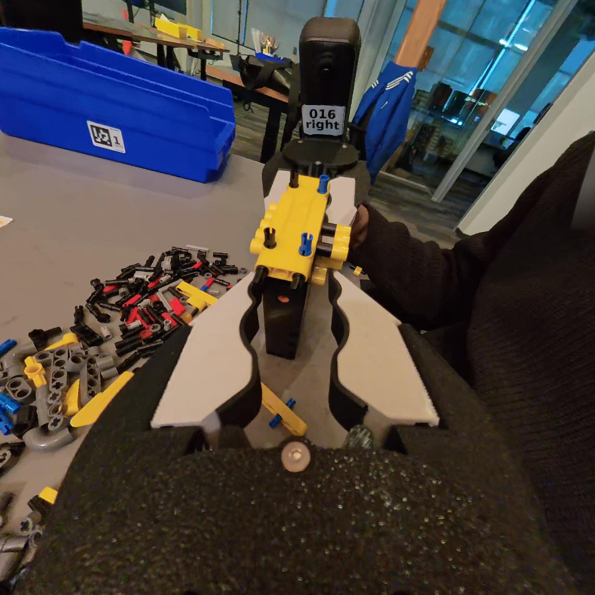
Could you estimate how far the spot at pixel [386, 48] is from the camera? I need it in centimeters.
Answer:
~471.7 cm.
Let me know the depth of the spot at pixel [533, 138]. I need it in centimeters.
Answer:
~213.8 cm.
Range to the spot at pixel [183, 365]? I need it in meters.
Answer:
~0.077 m.
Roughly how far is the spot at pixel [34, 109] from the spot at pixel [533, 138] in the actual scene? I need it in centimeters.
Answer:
~318.3 cm.
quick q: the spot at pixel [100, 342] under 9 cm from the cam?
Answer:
No.
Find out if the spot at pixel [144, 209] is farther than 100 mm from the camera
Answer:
Yes.
